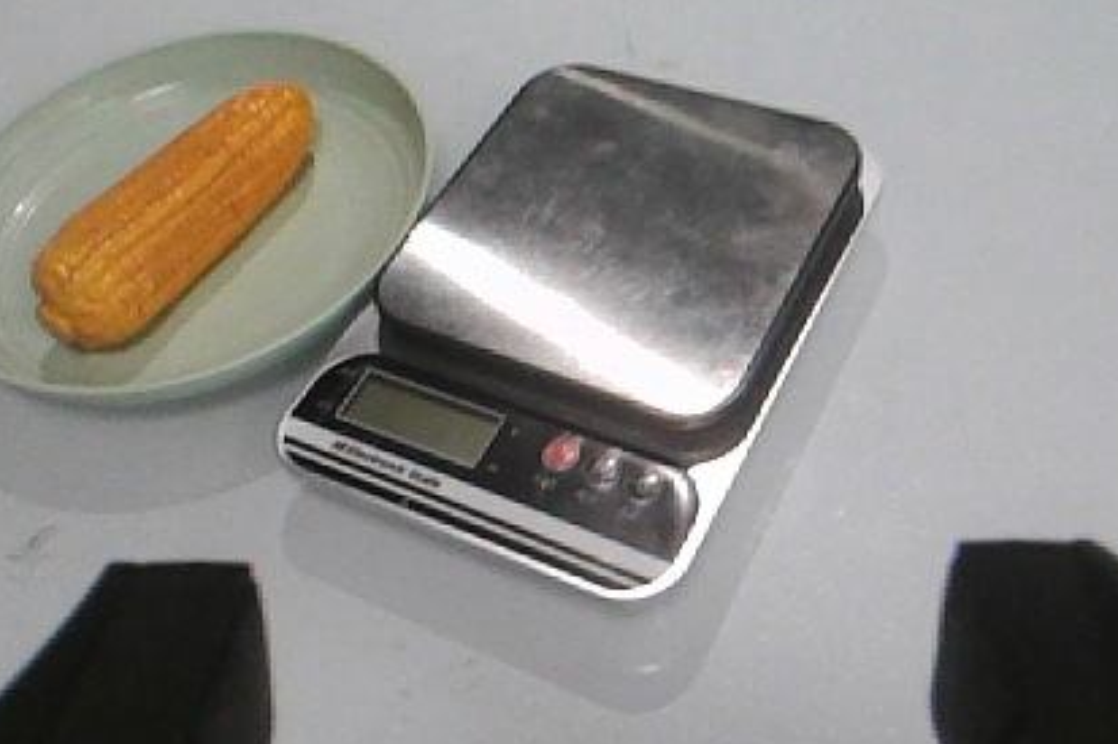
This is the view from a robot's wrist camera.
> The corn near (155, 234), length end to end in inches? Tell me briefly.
Around 5.3 inches, longest side.
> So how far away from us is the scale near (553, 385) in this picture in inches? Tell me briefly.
Depth: 16.6 inches.
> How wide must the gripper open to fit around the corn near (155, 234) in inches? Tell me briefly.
1.8 inches or so.
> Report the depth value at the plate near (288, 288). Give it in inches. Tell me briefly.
Roughly 19.8 inches from the viewpoint.
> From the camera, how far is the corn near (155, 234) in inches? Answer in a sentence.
I'd estimate 19.0 inches.
